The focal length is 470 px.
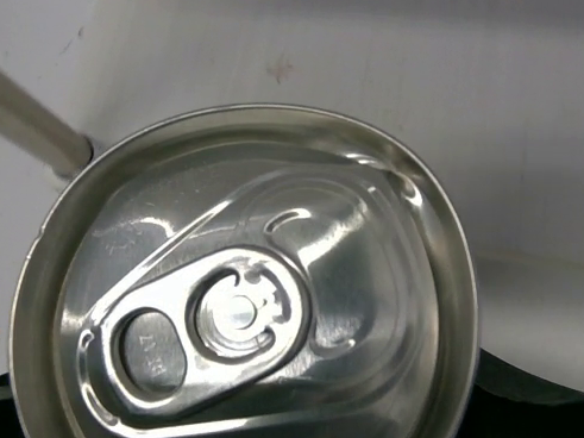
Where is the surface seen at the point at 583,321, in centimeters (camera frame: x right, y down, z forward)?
(17.3, 6.1, 26.9)

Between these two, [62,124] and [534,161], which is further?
[62,124]

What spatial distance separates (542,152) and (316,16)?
0.488 ft

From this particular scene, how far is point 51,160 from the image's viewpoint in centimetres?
26.8

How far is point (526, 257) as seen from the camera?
0.225m

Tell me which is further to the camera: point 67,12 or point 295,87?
point 67,12

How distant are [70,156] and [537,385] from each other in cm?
26.1

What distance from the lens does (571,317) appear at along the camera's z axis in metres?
0.270

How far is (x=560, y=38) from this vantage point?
0.827 ft

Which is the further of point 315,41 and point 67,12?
point 67,12

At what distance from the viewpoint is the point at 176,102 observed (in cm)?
27.7

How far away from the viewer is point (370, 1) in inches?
10.88

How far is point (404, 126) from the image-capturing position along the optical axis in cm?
25.1

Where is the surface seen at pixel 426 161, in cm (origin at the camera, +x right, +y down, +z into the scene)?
(7.0, -3.0, 24.4)

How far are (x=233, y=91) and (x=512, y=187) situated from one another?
0.527ft

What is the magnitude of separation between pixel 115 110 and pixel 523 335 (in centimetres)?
27.7

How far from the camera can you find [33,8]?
0.397m

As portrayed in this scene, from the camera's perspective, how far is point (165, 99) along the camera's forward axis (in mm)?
278

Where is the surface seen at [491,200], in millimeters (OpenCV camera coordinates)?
(101, -9, 233)

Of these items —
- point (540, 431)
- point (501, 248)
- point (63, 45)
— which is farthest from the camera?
point (63, 45)

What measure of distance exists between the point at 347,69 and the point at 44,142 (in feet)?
0.553

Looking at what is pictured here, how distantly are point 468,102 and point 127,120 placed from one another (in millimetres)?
192

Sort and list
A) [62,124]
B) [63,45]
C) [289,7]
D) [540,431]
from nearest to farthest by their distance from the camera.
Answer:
[540,431]
[62,124]
[289,7]
[63,45]
